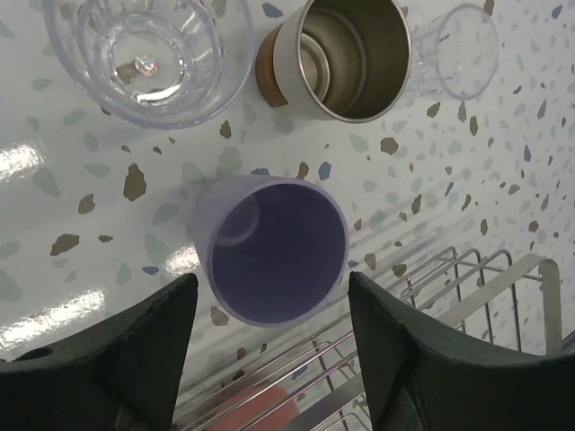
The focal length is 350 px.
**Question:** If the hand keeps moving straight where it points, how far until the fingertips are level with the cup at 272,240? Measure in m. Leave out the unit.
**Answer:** 0.07

